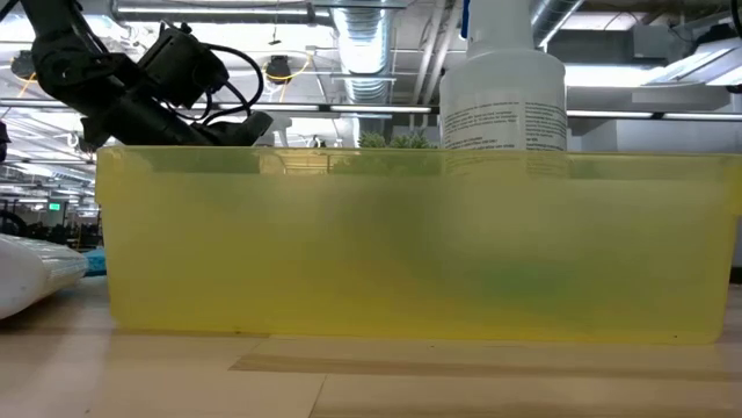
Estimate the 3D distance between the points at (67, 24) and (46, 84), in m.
0.070
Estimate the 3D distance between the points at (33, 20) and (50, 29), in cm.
1.8
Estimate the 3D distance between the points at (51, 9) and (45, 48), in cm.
4.9
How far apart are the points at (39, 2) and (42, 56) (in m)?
0.065
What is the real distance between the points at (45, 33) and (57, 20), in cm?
1.8
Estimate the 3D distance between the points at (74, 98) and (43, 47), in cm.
5.7
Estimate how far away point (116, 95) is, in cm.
41.2
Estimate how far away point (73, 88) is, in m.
0.374
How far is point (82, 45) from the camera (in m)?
0.377
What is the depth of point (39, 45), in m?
0.372
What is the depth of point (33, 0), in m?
0.385
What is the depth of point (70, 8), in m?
0.405
